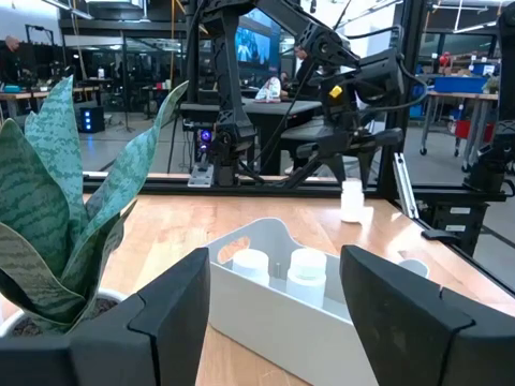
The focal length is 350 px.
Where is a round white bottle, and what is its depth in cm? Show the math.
Location: (306, 283)
Endpoints: (287, 274), (326, 279)
Apparent size = √((326 − 287)² + (279 − 274)²) = 39 px
Actual size ≈ 3.9 cm
Depth = focal length × actual size / apparent size = 350 × 3.9 / 39 = 35.0 cm
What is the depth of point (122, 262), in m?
0.489
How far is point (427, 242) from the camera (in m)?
0.577
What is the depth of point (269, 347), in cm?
31.2
